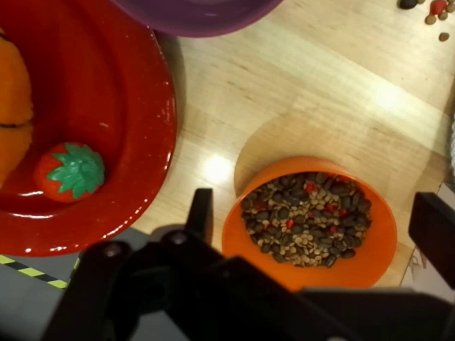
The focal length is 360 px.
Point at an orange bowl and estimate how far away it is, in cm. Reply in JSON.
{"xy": [375, 243], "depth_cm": 26.6}
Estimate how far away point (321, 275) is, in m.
0.290
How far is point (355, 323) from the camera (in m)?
0.082
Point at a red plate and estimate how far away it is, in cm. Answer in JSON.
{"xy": [145, 103], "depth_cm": 24.6}
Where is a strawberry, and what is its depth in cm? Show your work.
Position in the image: (74, 172)
Opposite edges: (54, 147), (85, 197)
Span in pixels = √((85 - 54)² + (197 - 147)²) = 59 px
Physical span ≈ 4.1 cm
Depth = focal length × physical span / span in pixels = 360 × 4.1 / 59 = 25.0 cm
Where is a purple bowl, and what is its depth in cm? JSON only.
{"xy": [202, 28], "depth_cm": 18.8}
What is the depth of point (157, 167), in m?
0.265
